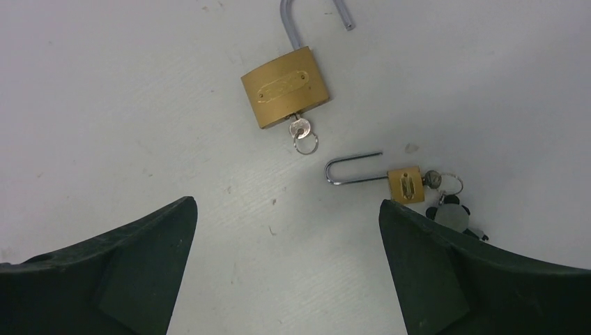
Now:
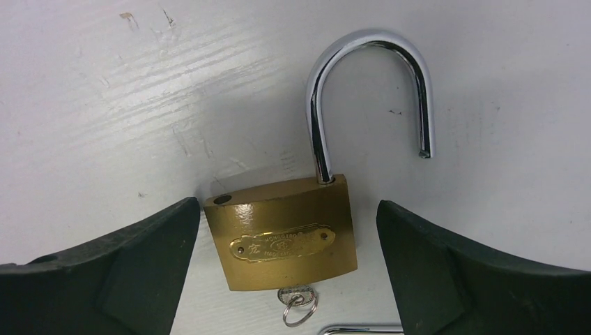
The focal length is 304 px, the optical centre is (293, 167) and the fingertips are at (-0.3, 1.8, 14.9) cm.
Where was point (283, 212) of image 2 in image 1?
[278, 66]
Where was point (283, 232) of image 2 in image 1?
[280, 78]
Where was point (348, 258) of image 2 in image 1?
[320, 90]
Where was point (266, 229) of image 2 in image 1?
[272, 79]
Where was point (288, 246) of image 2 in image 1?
[285, 86]
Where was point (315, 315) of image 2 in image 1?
[319, 148]
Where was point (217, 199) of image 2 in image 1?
[246, 74]
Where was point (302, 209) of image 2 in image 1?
[287, 62]
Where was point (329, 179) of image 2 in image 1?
[300, 47]
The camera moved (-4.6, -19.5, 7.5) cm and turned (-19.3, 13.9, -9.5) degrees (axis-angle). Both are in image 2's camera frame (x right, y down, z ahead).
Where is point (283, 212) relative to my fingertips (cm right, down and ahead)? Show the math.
Same point in image 1: (278, 66)
Lens distortion: small
With the camera's turn undone = (278, 66) rotated by (19.3, -13.9, 9.5) degrees = (222, -84)
Disparity in y = -84 - 212 = -296 px
Pixels from centre = -84 - 167 = -251 px
Depth = (focal length · move down - pixels from centre · move ahead) / disparity = (304 · (-19.5) - (-251) · 7.5) / (-296) = (-5928 - (-1882.5)) / (-296) = -4045.5 / (-296) = 13.7 cm
Right of the camera = (x - centre x) · depth / focal length = (283 - 293) · 13.7 / 304 = -0.5 cm
Down from the camera = (y - centre y) · depth / focal length = (212 - 167) · 13.7 / 304 = 2.0 cm
From the fingertips = (right, down, depth) - fingertips = (-0.5, 2.0, 13.7) - (-0.3, 1.8, 14.9) = (-0.2, 0.2, -1.2) cm
If I closed now, would that point be between the fingertips? yes
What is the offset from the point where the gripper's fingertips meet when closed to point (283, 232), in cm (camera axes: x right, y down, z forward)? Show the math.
Same point in image 1: (280, 78)
Lens distortion: small
With the camera's turn undone = (280, 78) rotated by (19.3, -13.9, 9.5) degrees = (222, -66)
Disparity in y = -66 - 232 = -298 px
Pixels from centre = -66 - 167 = -233 px
Depth = (focal length · move down - pixels from centre · move ahead) / disparity = (304 · (-19.5) - (-233) · 7.5) / (-298) = (-5928 - (-1747.5)) / (-298) = -4180.5 / (-298) = 14.0 cm
Right of the camera = (x - centre x) · depth / focal length = (283 - 293) · 14.0 / 304 = -0.5 cm
Down from the camera = (y - centre y) · depth / focal length = (232 - 167) · 14.0 / 304 = 3.0 cm
From the fingertips = (right, down, depth) - fingertips = (-0.5, 3.0, 14.0) - (-0.3, 1.8, 14.9) = (-0.2, 1.2, -0.9) cm
If I closed now, would that point be between the fingertips? yes
